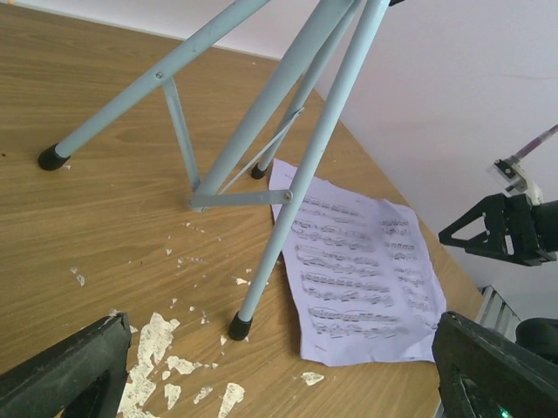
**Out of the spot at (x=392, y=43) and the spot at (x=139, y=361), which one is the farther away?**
the spot at (x=392, y=43)

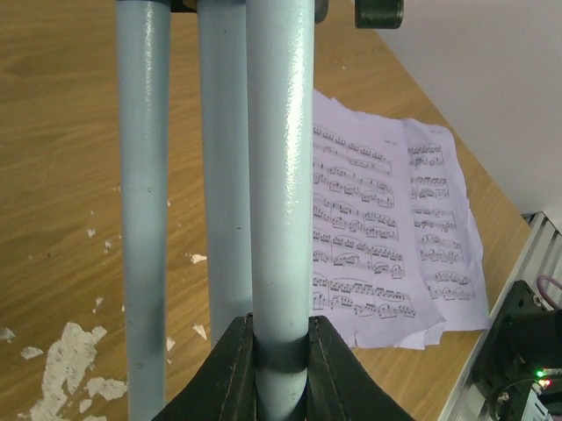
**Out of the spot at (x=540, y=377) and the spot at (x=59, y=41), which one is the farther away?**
the spot at (x=540, y=377)

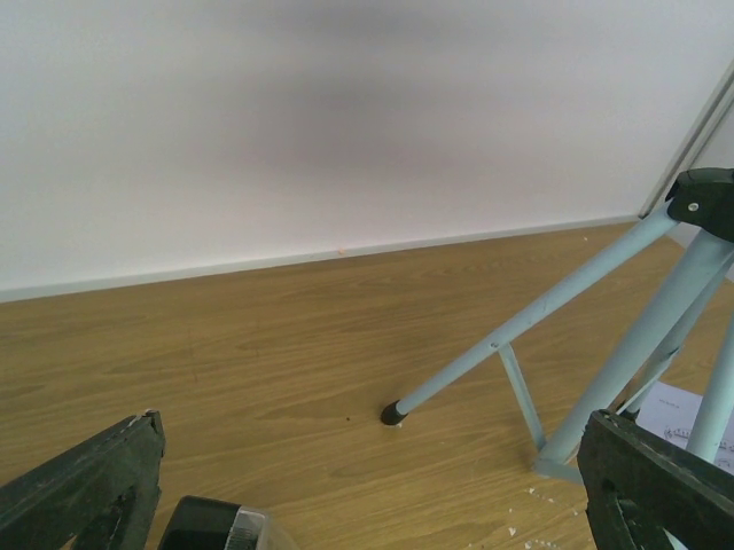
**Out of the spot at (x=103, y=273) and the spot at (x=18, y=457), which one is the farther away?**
the spot at (x=103, y=273)

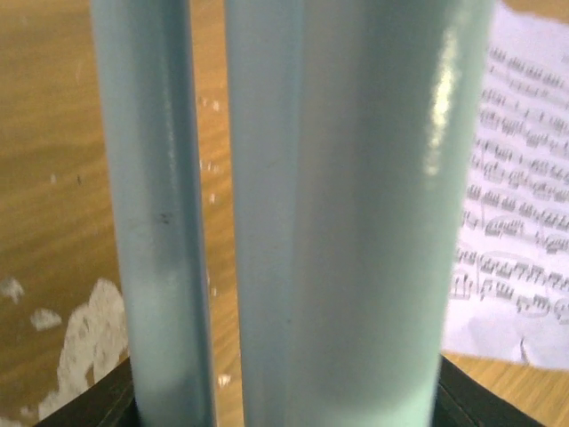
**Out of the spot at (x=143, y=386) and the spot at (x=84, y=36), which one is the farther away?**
the spot at (x=84, y=36)

